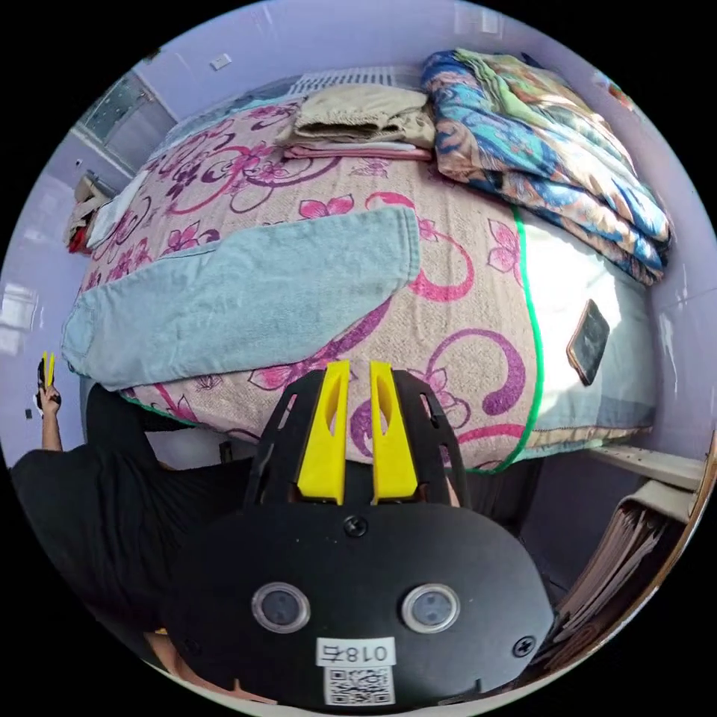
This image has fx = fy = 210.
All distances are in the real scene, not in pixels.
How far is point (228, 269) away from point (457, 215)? 415 millimeters
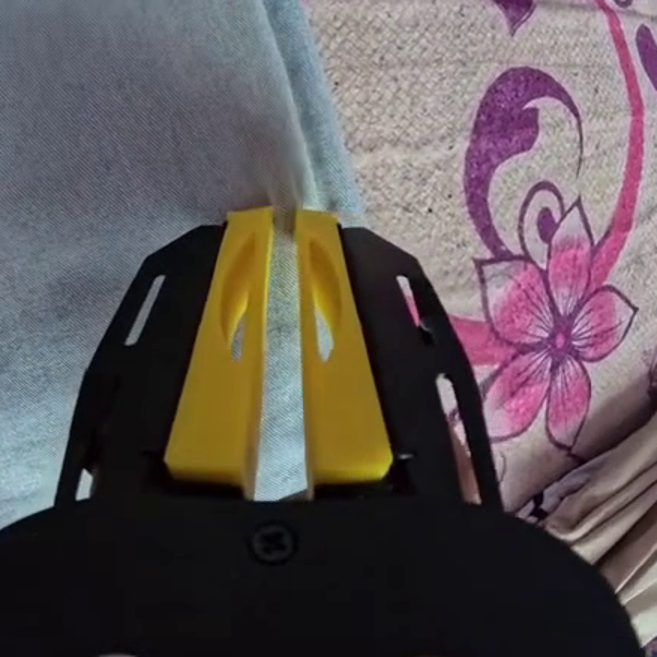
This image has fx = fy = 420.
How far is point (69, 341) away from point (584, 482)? 328 millimeters
